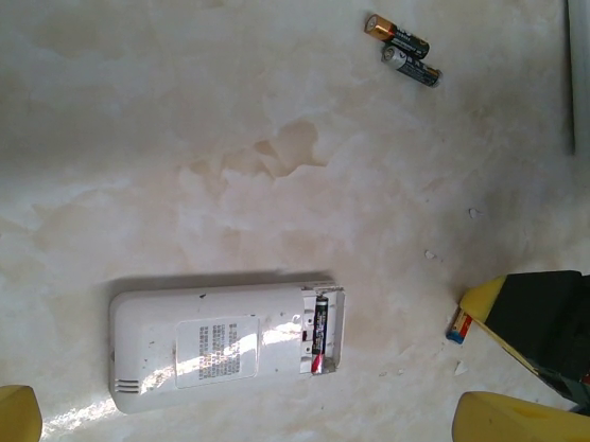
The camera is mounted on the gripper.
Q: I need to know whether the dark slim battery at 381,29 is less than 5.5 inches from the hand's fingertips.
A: No.
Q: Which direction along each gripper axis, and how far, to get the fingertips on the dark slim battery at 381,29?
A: Right: 2.9 inches, up: 3.4 inches and forward: 7.5 inches.
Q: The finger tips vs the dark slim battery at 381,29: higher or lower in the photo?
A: Lower.
